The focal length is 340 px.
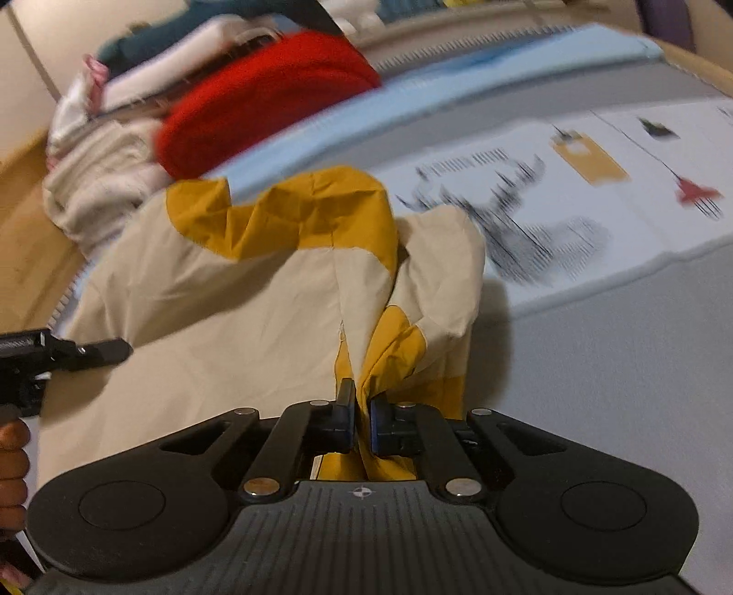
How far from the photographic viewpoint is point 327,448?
0.092 meters

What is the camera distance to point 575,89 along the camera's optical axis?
1.448 ft

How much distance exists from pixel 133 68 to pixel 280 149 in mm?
660

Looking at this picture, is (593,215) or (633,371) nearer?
(633,371)

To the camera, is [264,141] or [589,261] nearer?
[589,261]

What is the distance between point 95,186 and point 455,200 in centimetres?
103.6

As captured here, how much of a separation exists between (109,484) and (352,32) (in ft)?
4.319

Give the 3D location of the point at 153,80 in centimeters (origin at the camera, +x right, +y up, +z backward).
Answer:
(-58.2, 62.4, -65.4)

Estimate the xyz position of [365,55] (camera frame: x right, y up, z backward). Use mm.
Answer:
(5, 883, -967)

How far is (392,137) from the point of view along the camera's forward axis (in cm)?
54.8

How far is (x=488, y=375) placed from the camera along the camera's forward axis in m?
0.228

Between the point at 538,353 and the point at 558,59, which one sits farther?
the point at 558,59

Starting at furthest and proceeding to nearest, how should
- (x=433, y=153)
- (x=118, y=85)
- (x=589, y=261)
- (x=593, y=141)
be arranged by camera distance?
(x=118, y=85), (x=433, y=153), (x=593, y=141), (x=589, y=261)

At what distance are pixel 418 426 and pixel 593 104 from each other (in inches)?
23.34

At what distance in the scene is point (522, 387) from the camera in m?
0.210

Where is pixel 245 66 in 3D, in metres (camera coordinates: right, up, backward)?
(-0.276, 0.557, -0.614)

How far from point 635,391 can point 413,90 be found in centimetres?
68.5

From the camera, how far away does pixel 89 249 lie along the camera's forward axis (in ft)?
3.064

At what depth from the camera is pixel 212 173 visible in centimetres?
74.7

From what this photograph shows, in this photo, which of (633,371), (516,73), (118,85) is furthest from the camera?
(118,85)

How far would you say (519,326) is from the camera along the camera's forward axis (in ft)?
0.787

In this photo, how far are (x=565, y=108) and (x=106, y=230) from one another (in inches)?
49.55

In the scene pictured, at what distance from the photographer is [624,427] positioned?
0.159 metres
